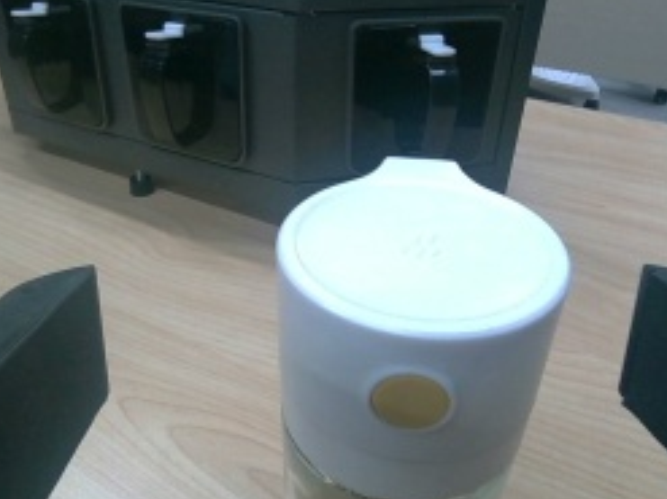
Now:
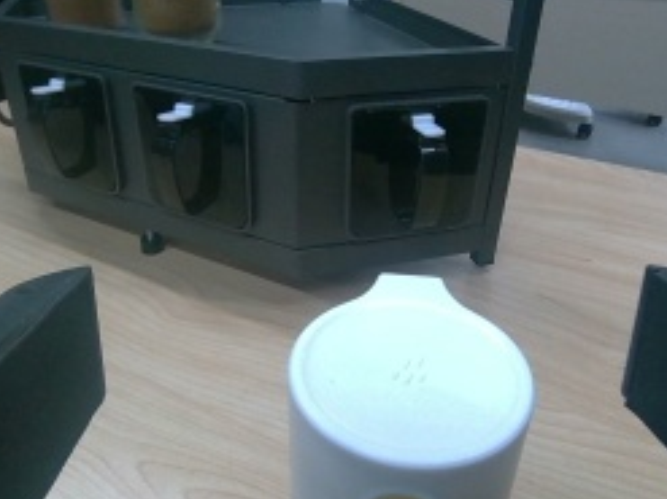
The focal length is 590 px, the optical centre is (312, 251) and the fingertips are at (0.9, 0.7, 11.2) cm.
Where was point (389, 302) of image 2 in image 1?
[397, 181]
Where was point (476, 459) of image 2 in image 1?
[502, 331]
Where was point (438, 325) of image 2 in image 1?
[454, 202]
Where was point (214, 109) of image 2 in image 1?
[207, 30]
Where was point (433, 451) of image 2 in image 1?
[450, 321]
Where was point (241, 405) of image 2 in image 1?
[232, 343]
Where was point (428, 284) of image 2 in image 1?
[441, 167]
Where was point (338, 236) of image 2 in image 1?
[340, 169]
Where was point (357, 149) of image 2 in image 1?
[361, 71]
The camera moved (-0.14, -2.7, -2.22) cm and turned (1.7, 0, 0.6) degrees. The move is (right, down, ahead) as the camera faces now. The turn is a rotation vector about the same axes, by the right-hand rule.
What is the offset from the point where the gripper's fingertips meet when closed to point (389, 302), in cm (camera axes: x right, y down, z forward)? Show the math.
Match in image 1: (397, 181)
Lens distortion: small
With the camera's turn undone = (397, 181) rotated by (-1.7, 0, -0.6) degrees = (396, 198)
Disparity in y = 198 − 302 = -104 px
Pixels from centre = 198 − 251 = -53 px
Depth = (focal length × move down − pixels from centre × move ahead) / disparity = (590 × (-2.7) − (-53) × (-2.22)) / (-104) = (-1593 − 117.66) / (-104) = -1710.66 / (-104) = 16.4 cm
Right of the camera = (x − centre x) × depth / focal length = (389 − 312) × 16.4 / 590 = 2.1 cm
Down from the camera = (y − centre y) × depth / focal length = (302 − 251) × 16.4 / 590 = 1.4 cm
Offset = (right, down, depth) − fingertips = (2.1, 1.4, 16.4) − (0.9, 0.7, 11.2) = (1.2, 0.7, 5.2) cm
If I closed now, would that point be between the fingertips? no
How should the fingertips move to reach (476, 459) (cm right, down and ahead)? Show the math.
Match in image 1: (502, 331)
Lens distortion: small
With the camera's turn undone = (502, 331) rotated by (-1.7, 0, -0.6) degrees = (504, 347)
Disparity in y = 347 − 459 = -112 px
Pixels from centre = 347 − 251 = 96 px
Depth = (focal length × move down − pixels from centre × move ahead) / disparity = (590 × (-2.7) − 96 × (-2.22)) / (-112) = (-1593 − (-213.12)) / (-112) = -1379.88 / (-112) = 12.3 cm
Right of the camera = (x − centre x) × depth / focal length = (476 − 312) × 12.3 / 590 = 3.4 cm
Down from the camera = (y − centre y) × depth / focal length = (459 − 251) × 12.3 / 590 = 4.3 cm
Offset = (right, down, depth) − fingertips = (3.4, 4.3, 12.3) − (0.9, 0.7, 11.2) = (2.5, 3.6, 1.1) cm
If I closed now, would that point be between the fingertips? no
